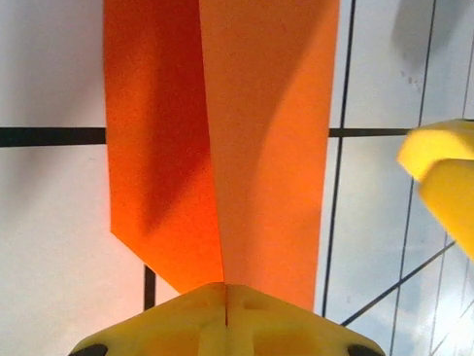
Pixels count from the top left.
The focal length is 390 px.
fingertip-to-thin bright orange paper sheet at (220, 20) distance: 7 cm
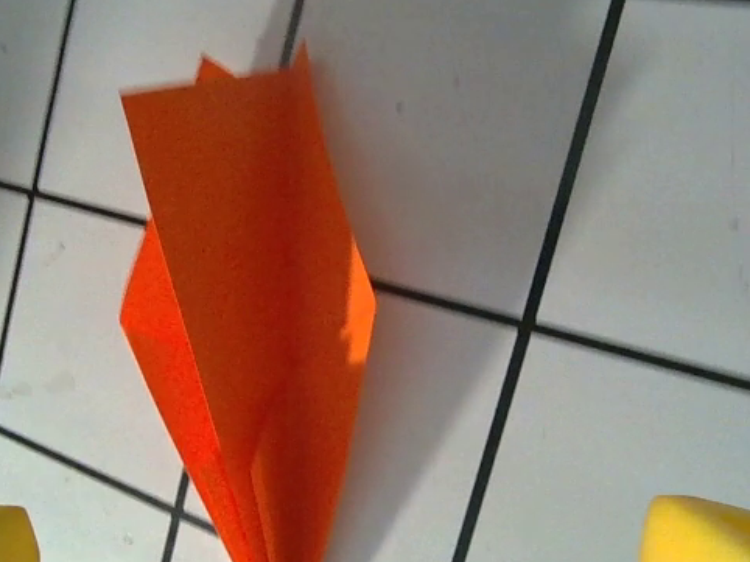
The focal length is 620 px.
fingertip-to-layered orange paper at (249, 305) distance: 10 cm
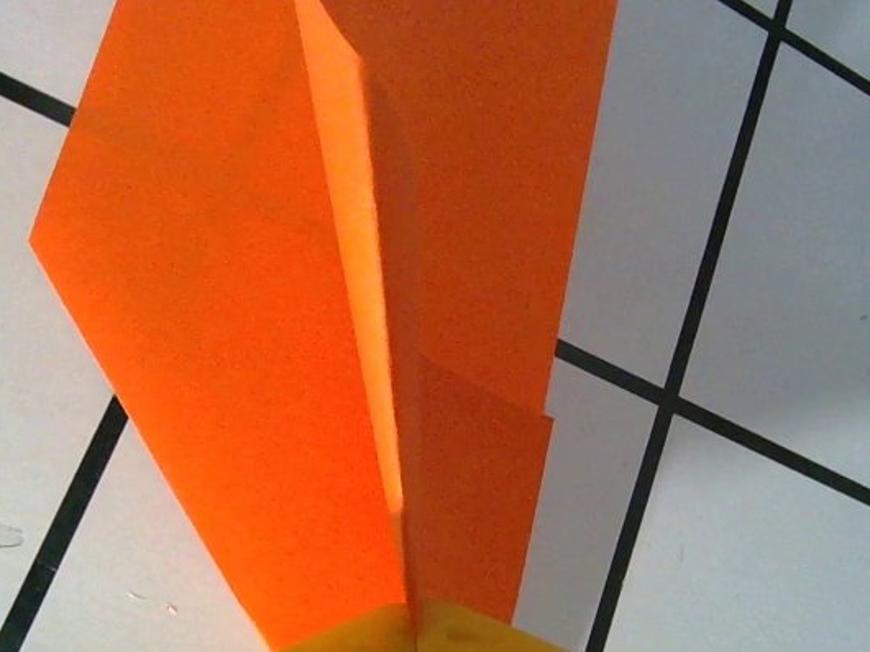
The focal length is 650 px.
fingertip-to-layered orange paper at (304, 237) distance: 7 cm
